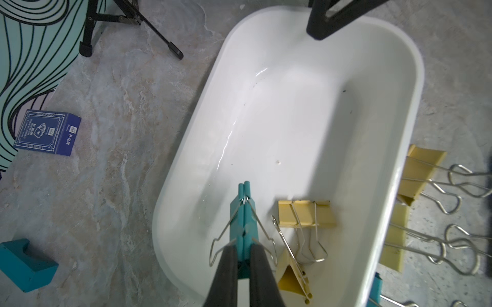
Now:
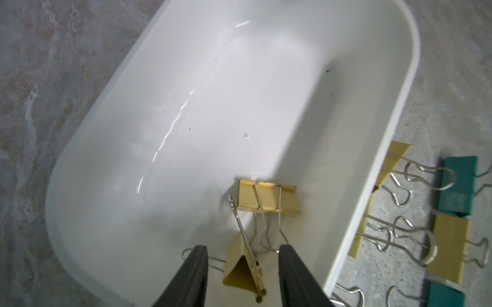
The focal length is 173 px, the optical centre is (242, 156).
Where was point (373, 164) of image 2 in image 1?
[391, 186]
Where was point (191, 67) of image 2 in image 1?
[225, 120]
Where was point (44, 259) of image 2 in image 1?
[143, 279]
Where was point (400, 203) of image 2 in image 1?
[448, 211]
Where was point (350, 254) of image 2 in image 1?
[392, 266]
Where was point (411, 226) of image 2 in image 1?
[466, 235]
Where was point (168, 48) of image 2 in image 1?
[209, 114]
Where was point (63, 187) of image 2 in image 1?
[158, 228]
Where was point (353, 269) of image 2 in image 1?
[404, 283]
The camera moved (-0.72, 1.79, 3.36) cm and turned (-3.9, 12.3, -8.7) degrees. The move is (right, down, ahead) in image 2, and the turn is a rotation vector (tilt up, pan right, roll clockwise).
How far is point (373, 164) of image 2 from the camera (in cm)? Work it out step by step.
In image 1: (391, 186)
Lens distortion: small
Corrected for the turn = (391, 186) rotated by (3.9, -12.3, 8.7) degrees = (330, 187)
Parallax in x = 330 - 373 = -43 px
Pixels from centre = 330 - 242 = 88 px
Depth = (focal length × move right - pixels from centre × move ahead) / parallax = (173 × (-0.72) - 88 × 3.36) / (-43) = (-124.56 - 295.68) / (-43) = -420.24 / (-43) = 9.8 cm
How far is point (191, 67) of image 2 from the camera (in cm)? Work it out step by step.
In image 1: (225, 120)
Lens distortion: small, but non-square pixels can throw off triangulation
Depth ≈ 16.3 cm
